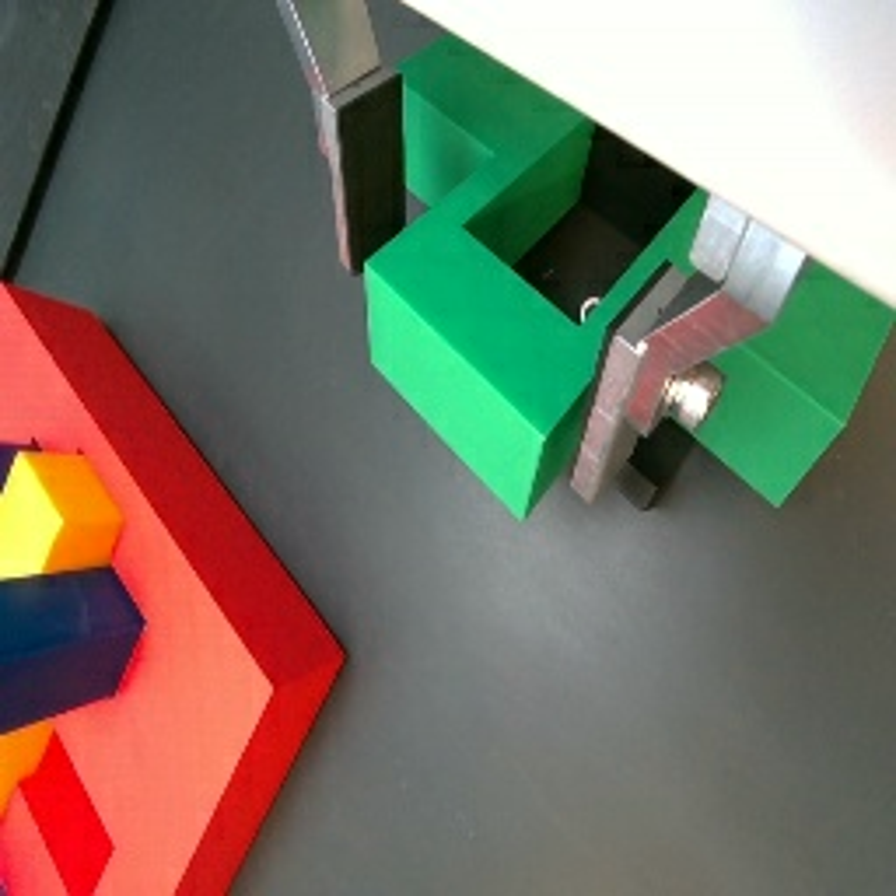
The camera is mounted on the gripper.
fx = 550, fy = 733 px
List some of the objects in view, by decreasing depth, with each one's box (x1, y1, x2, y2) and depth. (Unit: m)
- yellow block: [0, 452, 122, 578]; 0.216 m
- red square board: [0, 284, 343, 896]; 0.211 m
- dark blue block: [0, 570, 144, 735]; 0.203 m

